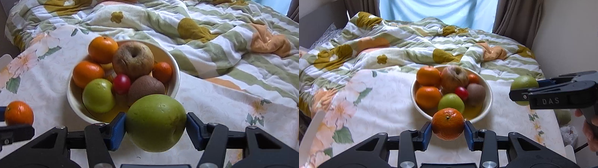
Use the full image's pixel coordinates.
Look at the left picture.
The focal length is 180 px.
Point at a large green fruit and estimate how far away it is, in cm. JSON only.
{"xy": [155, 122], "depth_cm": 11.7}
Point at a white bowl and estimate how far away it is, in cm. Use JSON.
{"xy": [176, 69], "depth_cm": 29.5}
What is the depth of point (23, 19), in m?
0.829
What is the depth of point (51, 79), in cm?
33.4
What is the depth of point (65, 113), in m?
0.279
